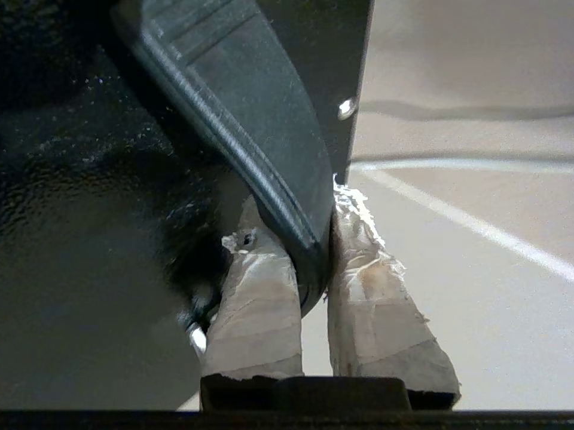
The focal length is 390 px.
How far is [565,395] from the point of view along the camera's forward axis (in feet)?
1.150

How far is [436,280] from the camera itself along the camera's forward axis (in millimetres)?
420

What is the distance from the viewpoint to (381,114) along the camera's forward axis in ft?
1.135

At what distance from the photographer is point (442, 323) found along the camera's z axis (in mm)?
406

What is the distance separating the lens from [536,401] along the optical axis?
1.175 ft

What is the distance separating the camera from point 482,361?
38.1cm
